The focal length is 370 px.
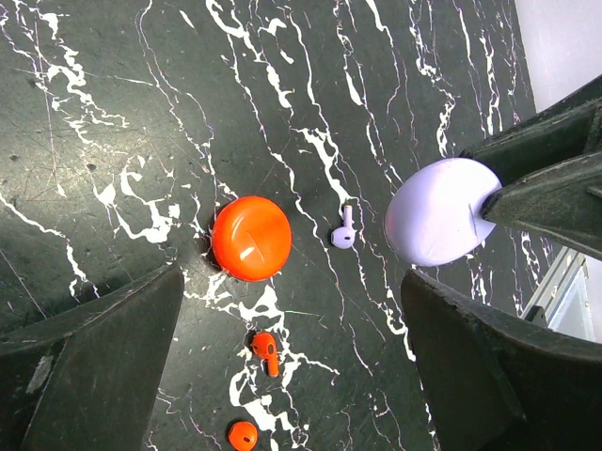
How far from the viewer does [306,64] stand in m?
0.256

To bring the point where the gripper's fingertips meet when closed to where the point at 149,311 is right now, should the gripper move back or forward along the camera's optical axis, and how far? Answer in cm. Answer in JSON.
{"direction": "back", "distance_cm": 3.3}

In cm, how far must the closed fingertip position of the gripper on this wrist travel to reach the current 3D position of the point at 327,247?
12.1

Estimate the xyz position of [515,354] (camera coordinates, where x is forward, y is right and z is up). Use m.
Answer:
(0.071, 0.043, -0.025)

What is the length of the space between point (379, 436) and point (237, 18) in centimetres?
32.8

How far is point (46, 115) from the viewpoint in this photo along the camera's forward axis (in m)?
0.164

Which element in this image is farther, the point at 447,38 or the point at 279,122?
the point at 447,38

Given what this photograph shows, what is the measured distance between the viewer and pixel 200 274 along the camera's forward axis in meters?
0.209

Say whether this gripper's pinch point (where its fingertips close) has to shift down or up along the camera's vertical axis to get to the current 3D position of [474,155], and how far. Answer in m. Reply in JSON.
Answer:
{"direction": "up", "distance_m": 0.049}

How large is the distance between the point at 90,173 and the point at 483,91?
0.411 metres

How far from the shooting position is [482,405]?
84mm

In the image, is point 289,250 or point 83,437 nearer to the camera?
point 83,437

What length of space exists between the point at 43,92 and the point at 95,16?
4.6 cm

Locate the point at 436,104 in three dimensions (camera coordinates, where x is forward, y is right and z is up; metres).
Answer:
(0.354, 0.138, 0.119)

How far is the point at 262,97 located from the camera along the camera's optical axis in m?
0.234

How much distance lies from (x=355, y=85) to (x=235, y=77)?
10.6 centimetres

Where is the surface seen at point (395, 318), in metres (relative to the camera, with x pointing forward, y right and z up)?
(0.315, 0.087, -0.078)

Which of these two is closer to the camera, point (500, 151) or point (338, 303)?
point (500, 151)

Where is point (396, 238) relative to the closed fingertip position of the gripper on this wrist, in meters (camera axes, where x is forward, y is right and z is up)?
(0.001, 0.043, 0.015)

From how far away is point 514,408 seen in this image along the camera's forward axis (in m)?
0.072

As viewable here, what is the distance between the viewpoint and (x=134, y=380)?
0.106m

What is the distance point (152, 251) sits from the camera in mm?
192

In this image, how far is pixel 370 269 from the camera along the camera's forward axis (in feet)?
0.970

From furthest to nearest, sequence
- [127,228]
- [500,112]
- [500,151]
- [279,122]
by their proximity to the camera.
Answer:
[500,112], [279,122], [127,228], [500,151]

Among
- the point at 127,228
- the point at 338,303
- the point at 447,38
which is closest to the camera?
the point at 127,228

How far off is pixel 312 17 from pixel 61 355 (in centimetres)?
26.3

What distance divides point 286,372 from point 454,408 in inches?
6.33
